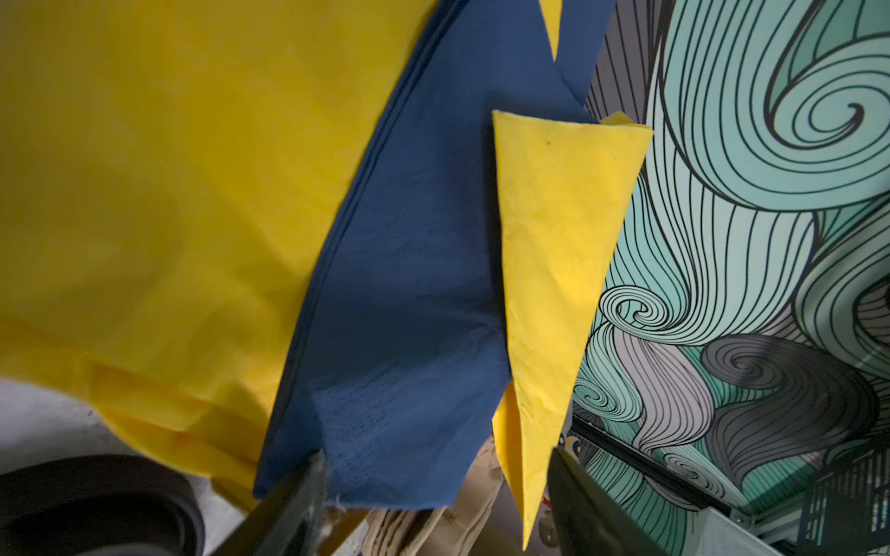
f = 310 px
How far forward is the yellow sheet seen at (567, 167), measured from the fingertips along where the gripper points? approximately 103 millimeters
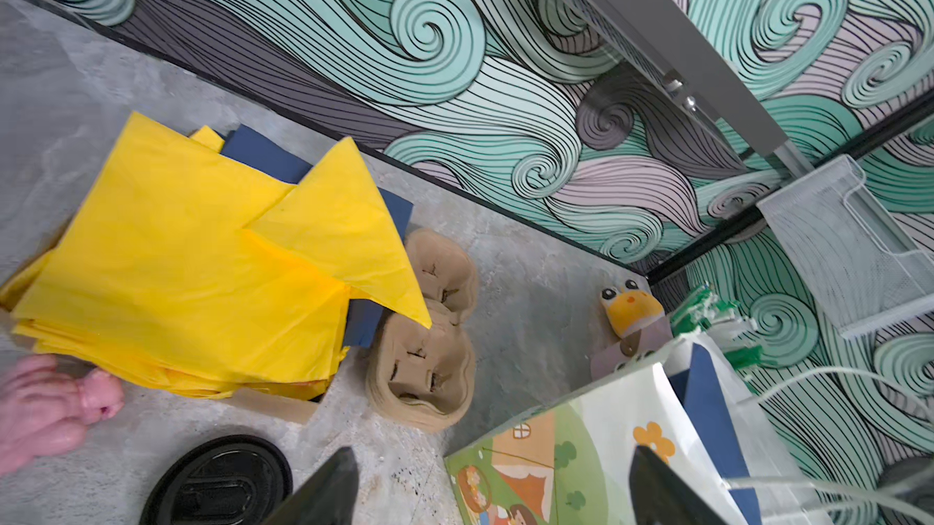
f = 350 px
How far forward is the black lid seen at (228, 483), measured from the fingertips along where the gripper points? approximately 101 millimeters
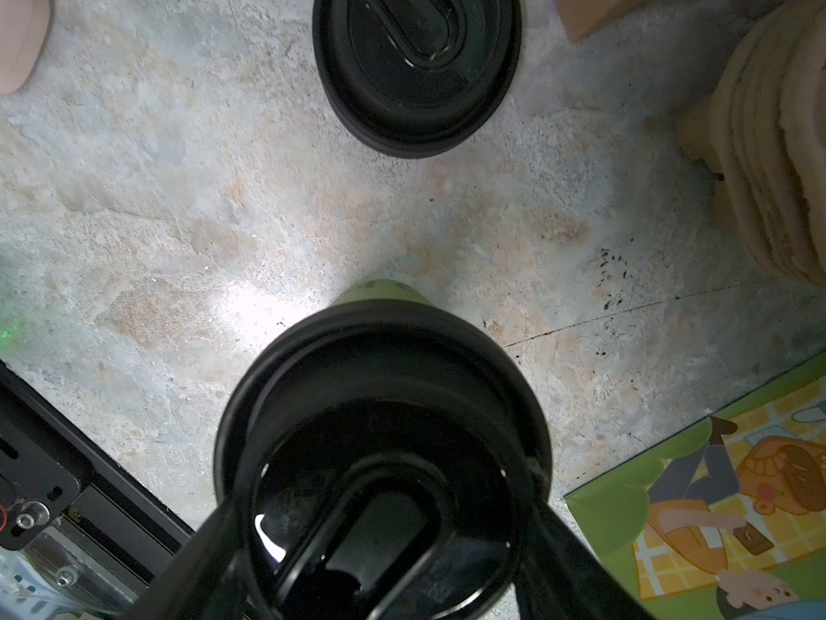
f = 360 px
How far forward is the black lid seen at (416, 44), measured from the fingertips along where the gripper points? approximately 110 millimeters
